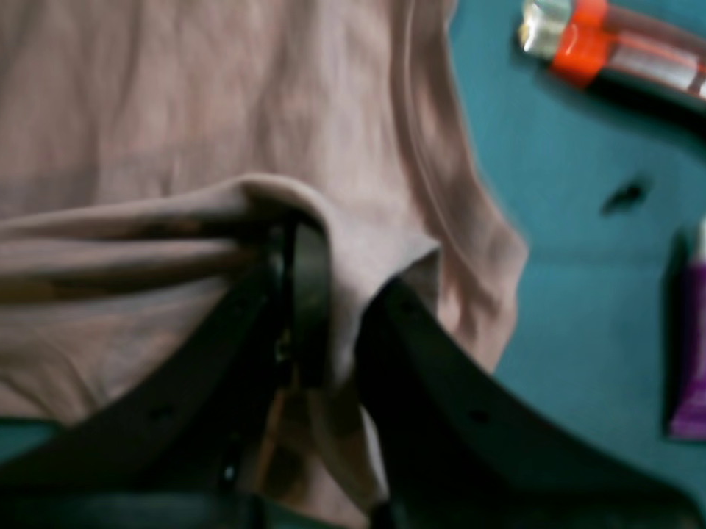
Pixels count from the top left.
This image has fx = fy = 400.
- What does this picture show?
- A dark two-fingered gripper is at a fold in a piece of cloth on a flat surface, with a couple of other items partly in view on the right.
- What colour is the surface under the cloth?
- Teal, or blue-green
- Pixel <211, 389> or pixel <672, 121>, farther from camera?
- pixel <672, 121>
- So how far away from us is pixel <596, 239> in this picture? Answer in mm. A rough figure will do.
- 182 mm
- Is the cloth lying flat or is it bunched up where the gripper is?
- Bunched up and folded
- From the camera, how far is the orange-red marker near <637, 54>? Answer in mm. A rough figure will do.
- 185 mm
